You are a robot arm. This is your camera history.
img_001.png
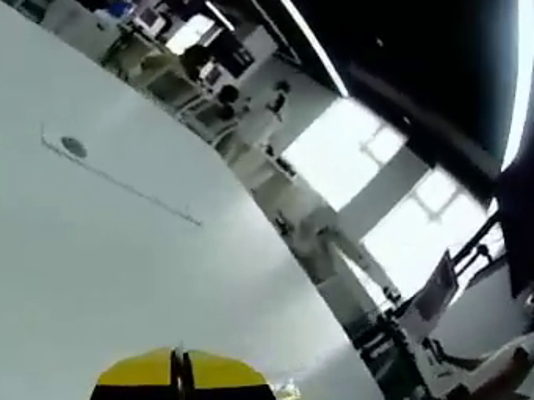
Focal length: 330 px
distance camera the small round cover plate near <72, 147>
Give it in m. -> 0.36m.
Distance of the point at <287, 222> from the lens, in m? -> 4.83m.
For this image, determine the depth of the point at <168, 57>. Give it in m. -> 2.36m.
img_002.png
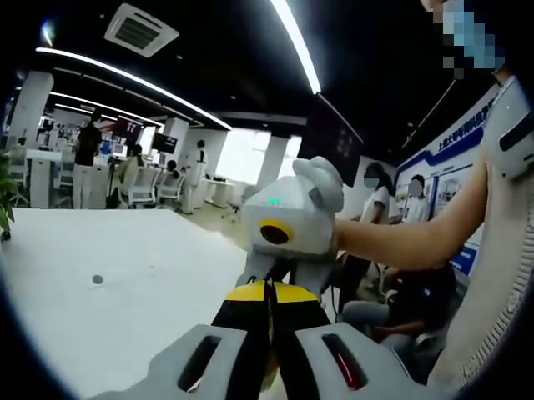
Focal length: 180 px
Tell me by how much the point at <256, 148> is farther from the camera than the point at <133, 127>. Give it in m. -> 3.02m.
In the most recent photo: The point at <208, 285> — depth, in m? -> 0.51m.
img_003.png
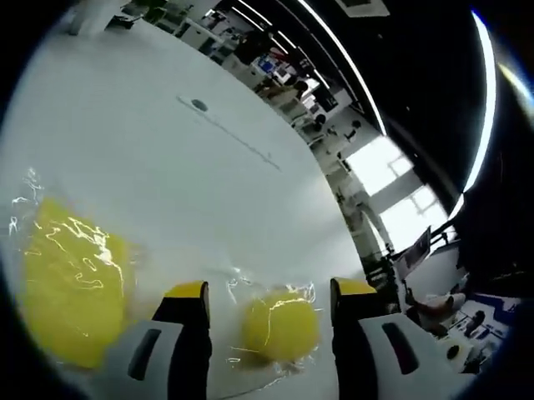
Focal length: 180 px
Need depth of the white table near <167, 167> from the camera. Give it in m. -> 0.18m.
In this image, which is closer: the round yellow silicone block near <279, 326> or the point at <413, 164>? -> The round yellow silicone block near <279, 326>.
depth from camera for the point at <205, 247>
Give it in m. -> 0.16m.
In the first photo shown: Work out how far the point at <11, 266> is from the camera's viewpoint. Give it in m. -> 0.17m.
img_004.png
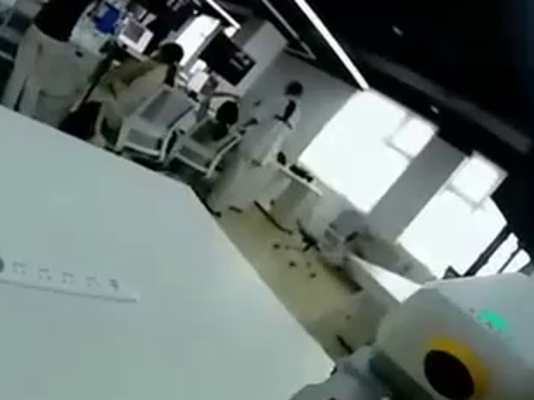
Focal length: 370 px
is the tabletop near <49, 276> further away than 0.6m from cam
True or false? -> False.
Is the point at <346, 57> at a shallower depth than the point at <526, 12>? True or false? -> False.
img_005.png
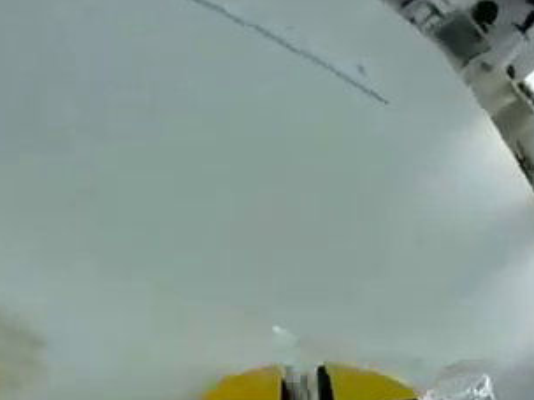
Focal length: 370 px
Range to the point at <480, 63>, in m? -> 2.83m.
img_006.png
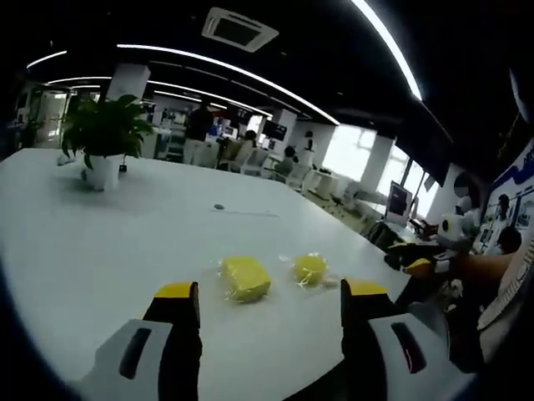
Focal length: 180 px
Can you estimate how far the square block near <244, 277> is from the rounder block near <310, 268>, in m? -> 0.17m.
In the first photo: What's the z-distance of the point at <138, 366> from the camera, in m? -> 0.08m.
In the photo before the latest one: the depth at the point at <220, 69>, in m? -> 0.23m.
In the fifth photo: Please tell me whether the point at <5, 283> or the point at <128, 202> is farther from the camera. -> The point at <128, 202>.
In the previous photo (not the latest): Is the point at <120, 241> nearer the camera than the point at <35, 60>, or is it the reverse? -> The point at <120, 241>.
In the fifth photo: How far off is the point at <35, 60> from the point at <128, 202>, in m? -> 0.10m.
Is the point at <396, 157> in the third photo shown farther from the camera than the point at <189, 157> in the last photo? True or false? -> True.
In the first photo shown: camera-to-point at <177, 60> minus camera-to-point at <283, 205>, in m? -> -2.58m.
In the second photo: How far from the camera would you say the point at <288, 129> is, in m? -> 4.89m.
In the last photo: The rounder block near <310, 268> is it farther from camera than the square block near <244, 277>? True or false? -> True.
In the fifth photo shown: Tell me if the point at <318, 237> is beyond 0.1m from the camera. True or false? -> True.
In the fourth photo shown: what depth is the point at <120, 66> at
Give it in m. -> 2.88m.
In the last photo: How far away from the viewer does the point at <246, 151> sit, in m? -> 2.80m.
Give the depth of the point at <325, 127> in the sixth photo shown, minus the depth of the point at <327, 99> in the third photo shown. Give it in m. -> 2.74m.
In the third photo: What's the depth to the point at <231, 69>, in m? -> 2.02m.
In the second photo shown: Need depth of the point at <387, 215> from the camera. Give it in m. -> 1.46m.
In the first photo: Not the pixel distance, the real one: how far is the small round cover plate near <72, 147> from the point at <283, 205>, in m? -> 4.62m.
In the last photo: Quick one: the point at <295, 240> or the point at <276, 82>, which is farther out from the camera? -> The point at <276, 82>.
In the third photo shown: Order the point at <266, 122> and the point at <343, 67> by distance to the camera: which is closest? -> The point at <266, 122>.
